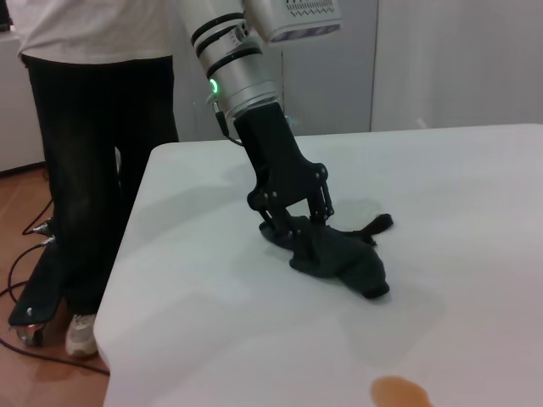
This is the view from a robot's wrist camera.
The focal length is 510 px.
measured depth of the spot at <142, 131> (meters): 1.462
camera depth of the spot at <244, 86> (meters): 0.441
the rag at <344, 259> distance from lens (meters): 0.444
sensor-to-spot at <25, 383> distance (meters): 1.384
